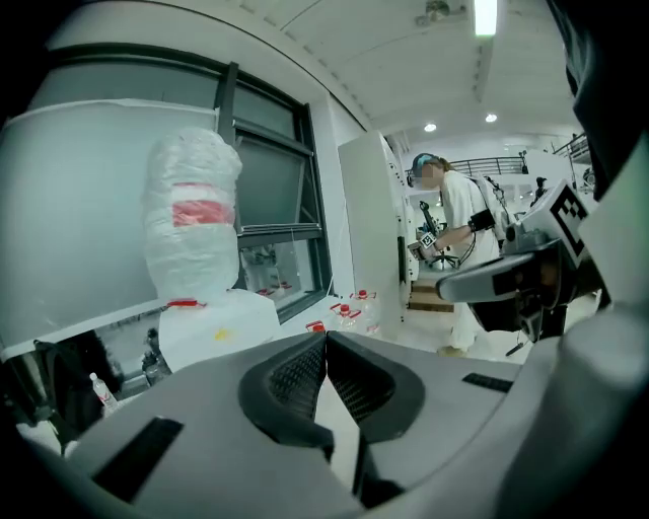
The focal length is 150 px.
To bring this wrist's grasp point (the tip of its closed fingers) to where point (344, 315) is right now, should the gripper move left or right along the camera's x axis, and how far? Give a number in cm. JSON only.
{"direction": "right", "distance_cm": 14.6}

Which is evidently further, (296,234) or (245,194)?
(296,234)

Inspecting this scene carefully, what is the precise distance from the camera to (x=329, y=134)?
1445mm

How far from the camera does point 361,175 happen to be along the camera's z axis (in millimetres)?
1344

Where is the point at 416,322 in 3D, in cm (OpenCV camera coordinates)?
(111.2, 77.7, 158.4)

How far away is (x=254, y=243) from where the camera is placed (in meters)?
1.048

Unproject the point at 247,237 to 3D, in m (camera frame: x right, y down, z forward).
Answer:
(-0.525, -0.142, 1.003)

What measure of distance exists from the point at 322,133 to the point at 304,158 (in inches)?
14.85

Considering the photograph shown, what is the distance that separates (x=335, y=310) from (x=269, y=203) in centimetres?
109.4

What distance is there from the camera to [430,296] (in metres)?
1.979

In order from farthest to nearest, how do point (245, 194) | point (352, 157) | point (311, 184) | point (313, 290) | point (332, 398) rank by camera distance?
1. point (313, 290)
2. point (311, 184)
3. point (352, 157)
4. point (245, 194)
5. point (332, 398)

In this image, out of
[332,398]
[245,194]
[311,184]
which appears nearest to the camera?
[332,398]

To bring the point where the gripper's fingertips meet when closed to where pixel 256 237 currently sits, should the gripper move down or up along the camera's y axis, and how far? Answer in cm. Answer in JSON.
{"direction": "up", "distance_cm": 20.1}

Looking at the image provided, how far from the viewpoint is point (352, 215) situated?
1471mm

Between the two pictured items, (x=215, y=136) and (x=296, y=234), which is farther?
(x=296, y=234)

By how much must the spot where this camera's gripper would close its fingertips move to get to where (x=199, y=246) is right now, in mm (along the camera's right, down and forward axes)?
(-311, -81, 205)

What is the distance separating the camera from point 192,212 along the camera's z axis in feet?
0.970

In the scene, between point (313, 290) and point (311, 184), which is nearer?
point (311, 184)

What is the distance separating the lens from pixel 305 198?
1.707 m

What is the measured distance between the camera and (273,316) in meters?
0.440

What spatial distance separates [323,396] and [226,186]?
1184mm

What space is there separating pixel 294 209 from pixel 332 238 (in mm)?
518

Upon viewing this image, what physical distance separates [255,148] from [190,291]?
4.394 ft

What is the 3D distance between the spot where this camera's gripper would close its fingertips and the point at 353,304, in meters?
1.258

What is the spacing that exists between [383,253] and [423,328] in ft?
3.284

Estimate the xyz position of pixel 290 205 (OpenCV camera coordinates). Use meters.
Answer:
(-0.342, -0.555, 1.541)

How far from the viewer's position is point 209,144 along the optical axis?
0.296 m
